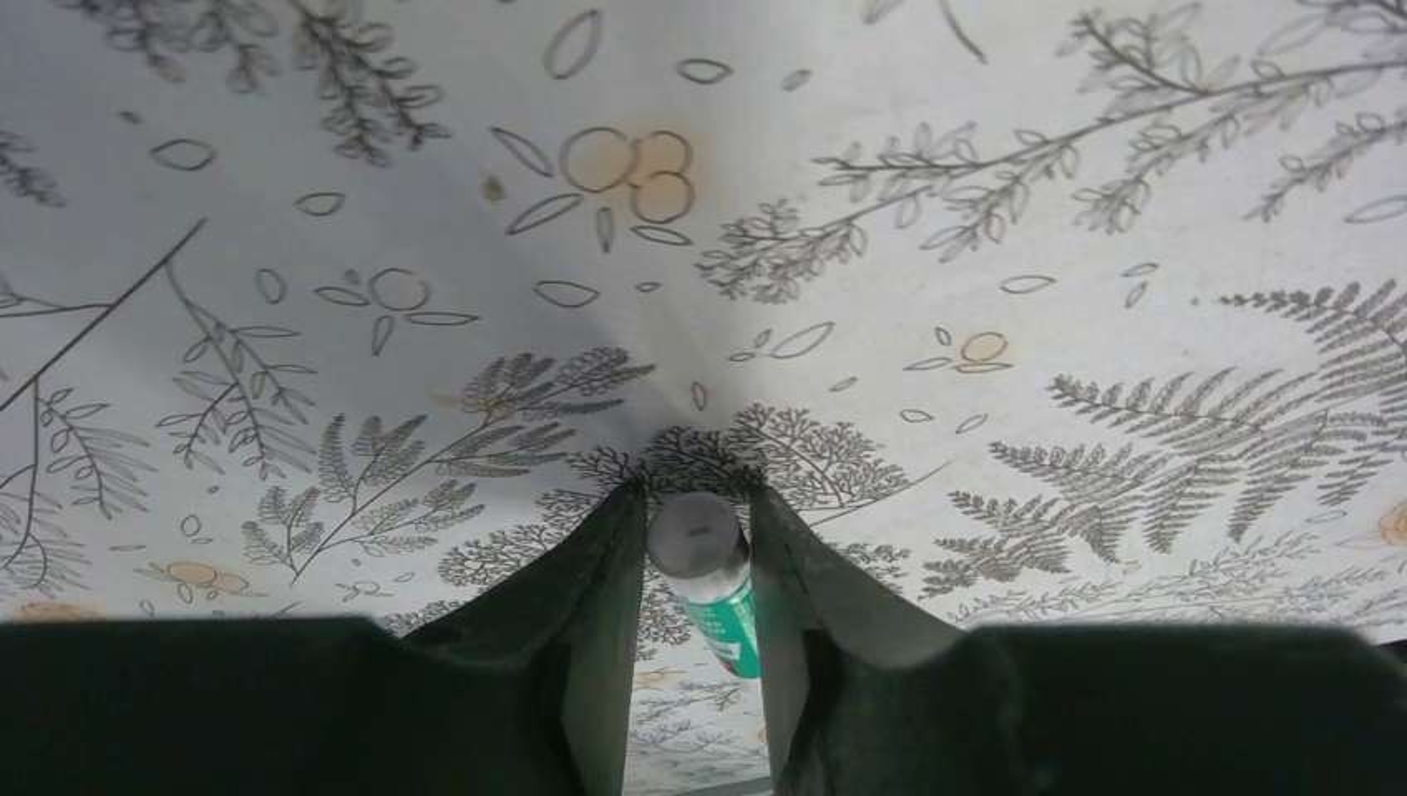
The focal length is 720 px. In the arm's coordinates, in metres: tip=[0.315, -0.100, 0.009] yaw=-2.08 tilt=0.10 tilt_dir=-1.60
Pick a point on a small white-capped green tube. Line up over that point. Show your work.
Small white-capped green tube: pixel (696, 543)
Going straight down, the gripper lands at: (696, 495)
Offset right in the image ≈ -0.001 m
Offset up in the image ≈ 0.003 m
Image right, in the arm's axes = (cos(yaw), sin(yaw)) = (cos(-2.08), sin(-2.08)) = (-0.487, -0.873)
Image up, in the arm's axes = (-sin(yaw), cos(yaw)) = (0.873, -0.487)
Move = offset right × image right + offset up × image up = -0.001 × (-0.487, -0.873) + 0.003 × (0.873, -0.487) = (0.003, -0.001) m
New position = tip + move = (0.315, -0.100) + (0.003, -0.001) = (0.318, -0.101) m
Length of the move = √(0.003² + (-0.001)²) = 0.003 m
Lined up to begin with (within 0.02 m)? 0.003 < 0.02, so yes
